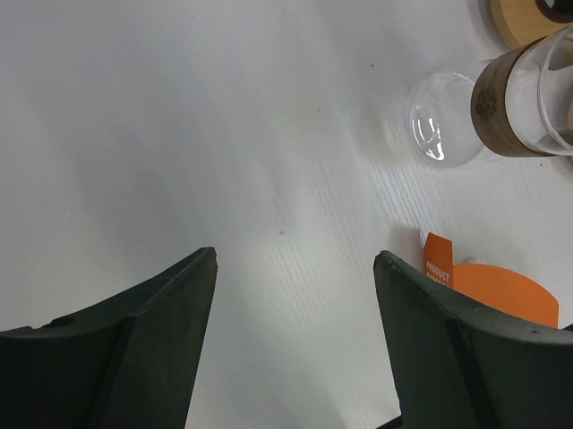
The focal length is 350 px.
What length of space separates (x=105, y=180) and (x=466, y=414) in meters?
0.28

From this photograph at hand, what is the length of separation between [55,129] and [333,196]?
0.739ft

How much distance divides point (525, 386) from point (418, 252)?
0.922 ft

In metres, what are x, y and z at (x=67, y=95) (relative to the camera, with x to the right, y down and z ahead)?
(-0.169, -0.091, 0.261)

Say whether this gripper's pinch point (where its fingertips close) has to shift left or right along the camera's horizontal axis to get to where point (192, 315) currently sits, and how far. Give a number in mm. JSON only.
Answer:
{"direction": "left", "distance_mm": 34}

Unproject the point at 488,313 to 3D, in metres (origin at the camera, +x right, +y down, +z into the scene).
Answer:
(0.047, 0.023, 0.082)

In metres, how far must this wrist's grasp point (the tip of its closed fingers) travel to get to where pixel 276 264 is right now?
0.16

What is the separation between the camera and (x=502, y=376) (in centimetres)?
5.7

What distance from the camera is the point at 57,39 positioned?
0.26m

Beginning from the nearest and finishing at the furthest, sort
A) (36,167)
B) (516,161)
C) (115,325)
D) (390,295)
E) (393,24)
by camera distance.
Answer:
(115,325), (390,295), (36,167), (393,24), (516,161)

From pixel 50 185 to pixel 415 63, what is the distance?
0.31 meters

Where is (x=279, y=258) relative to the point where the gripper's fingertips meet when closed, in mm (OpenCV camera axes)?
(-11, 19, 153)

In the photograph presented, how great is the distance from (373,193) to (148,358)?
0.26 meters

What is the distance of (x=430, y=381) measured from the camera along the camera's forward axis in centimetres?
8.7

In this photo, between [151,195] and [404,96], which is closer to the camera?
[151,195]

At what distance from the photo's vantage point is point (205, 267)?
13.5 centimetres

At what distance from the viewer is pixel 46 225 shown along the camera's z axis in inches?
10.65

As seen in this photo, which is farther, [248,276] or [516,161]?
[516,161]

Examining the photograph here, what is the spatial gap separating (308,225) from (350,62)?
0.14 meters

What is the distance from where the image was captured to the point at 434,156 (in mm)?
313

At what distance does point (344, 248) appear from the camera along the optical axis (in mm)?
311

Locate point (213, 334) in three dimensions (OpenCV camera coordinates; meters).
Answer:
(-0.067, 0.104, 0.302)

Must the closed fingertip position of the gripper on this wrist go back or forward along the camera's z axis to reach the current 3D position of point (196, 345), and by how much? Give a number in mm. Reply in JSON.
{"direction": "back", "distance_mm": 26}

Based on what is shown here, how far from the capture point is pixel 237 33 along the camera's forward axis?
0.900 feet

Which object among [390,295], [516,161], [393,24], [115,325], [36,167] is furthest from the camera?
[516,161]

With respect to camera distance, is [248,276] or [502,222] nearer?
[248,276]

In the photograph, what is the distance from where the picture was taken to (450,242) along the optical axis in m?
0.28
